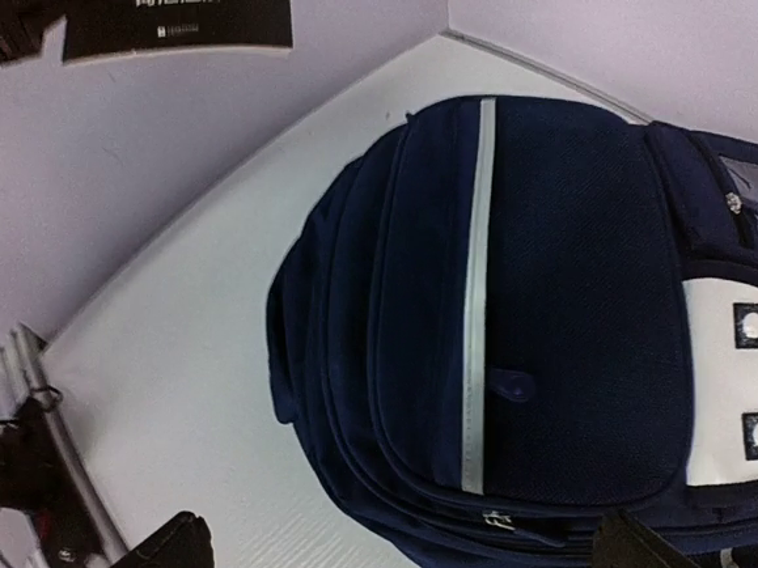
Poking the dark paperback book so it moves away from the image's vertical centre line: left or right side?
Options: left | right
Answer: right
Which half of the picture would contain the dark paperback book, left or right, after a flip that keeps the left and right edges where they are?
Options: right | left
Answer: left
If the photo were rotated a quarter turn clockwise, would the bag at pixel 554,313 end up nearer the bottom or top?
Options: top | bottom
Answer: bottom
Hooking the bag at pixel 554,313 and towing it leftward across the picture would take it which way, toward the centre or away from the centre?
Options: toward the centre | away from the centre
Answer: toward the centre
